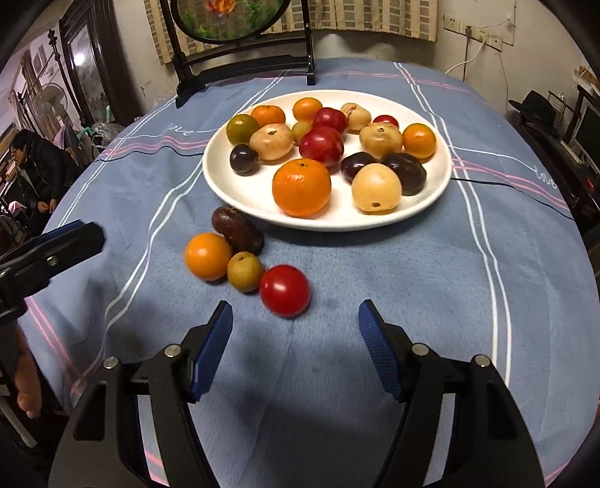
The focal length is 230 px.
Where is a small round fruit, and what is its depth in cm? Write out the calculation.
Pixel: (245, 271)
Edge pixels: (237, 289), (252, 253)
Apparent span = √((252 - 237)² + (289 - 253)²) = 39 px
Physical span ≈ 2.6 cm
Distance from the camera = focal length × physical span / apparent span = 230 × 2.6 / 39 = 15.3 cm
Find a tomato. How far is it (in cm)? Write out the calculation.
Pixel: (284, 291)
Edge pixels: (272, 267), (298, 315)
Apparent span = √((298 - 272)² + (315 - 267)²) = 55 px
Physical span ≈ 3.3 cm
Distance from the camera = focal length × physical span / apparent span = 230 × 3.3 / 55 = 13.8 cm
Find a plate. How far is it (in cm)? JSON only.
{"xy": [240, 187], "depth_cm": 20.9}
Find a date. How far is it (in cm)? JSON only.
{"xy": [237, 230], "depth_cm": 15.3}
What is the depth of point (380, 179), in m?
0.155
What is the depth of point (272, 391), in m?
0.118
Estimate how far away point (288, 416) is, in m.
0.108
